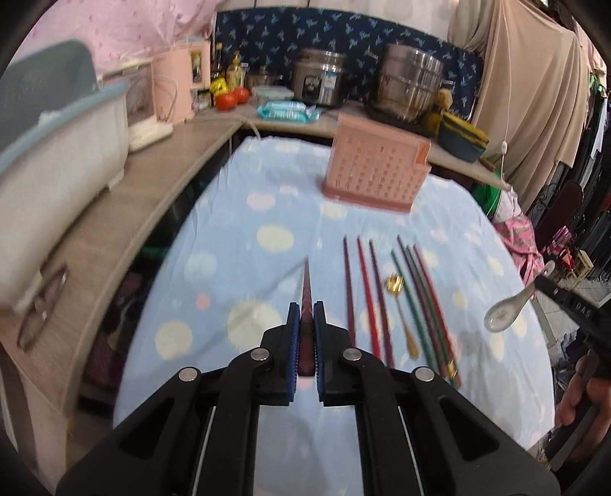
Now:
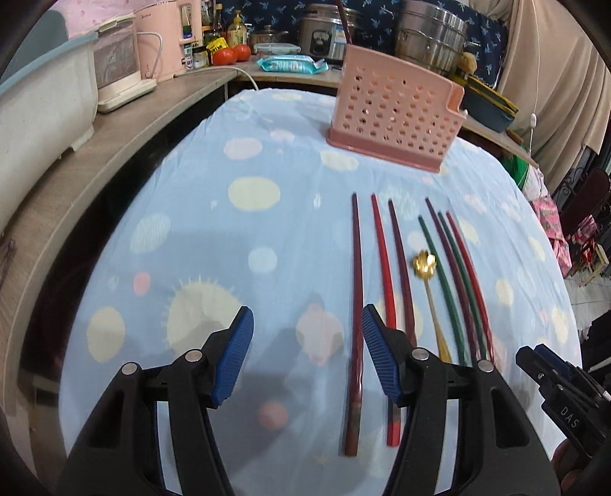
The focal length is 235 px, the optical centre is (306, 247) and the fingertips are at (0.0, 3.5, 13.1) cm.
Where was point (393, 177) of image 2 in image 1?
[373, 221]
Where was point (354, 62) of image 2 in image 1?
[344, 133]
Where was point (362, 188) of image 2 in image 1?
[350, 232]
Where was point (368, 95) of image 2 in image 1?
[354, 159]
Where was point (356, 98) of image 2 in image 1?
[345, 161]
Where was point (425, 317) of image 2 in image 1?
[396, 320]
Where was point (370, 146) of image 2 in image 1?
[356, 197]
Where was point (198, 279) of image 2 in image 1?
[247, 298]
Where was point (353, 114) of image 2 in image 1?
[342, 173]
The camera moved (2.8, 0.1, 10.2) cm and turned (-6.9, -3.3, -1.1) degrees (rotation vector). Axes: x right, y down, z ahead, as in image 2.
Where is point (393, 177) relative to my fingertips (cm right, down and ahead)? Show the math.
In image 1: (373, 221)
Lens distortion: too large to triangulate
Depth by eye ≈ 27.6 cm
Right of the camera ≈ 11.2 cm
Down from the camera ≈ -9.0 cm
Offset = (right, down, depth) − fingertips = (11.2, -9.0, 27.6) − (0.0, 3.5, 13.1) = (11.2, -12.5, 14.5) cm
If I closed now, would that point be between the fingertips? no
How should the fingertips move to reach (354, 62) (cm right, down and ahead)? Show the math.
In image 1: (344, 133)
Lens distortion: too large to triangulate
Depth by eye ≈ 20.7 cm
Right of the camera ≈ 5.7 cm
Down from the camera ≈ -21.7 cm
Offset = (right, down, depth) − fingertips = (5.7, -21.7, 20.7) − (0.0, 3.5, 13.1) = (5.7, -25.2, 7.6) cm
If I closed now, would that point be between the fingertips? no
